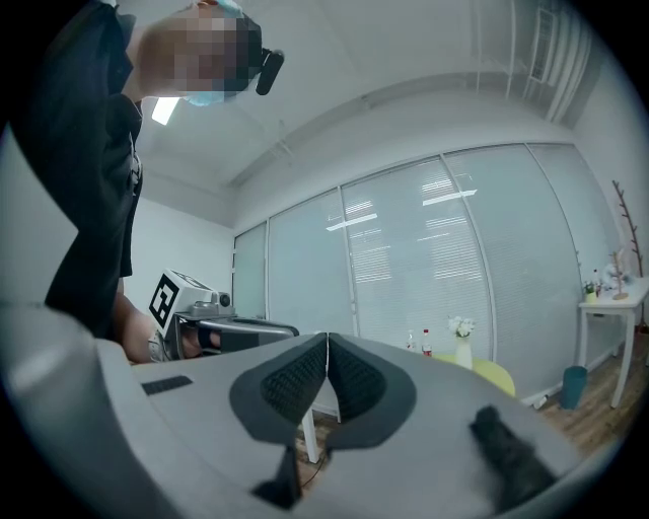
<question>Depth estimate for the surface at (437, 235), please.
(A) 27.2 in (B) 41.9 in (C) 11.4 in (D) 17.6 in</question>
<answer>B</answer>
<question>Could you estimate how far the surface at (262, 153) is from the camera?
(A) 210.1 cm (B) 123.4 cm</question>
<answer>A</answer>
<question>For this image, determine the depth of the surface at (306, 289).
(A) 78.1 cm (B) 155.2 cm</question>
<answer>B</answer>
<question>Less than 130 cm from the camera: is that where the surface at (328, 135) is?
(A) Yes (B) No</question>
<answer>B</answer>
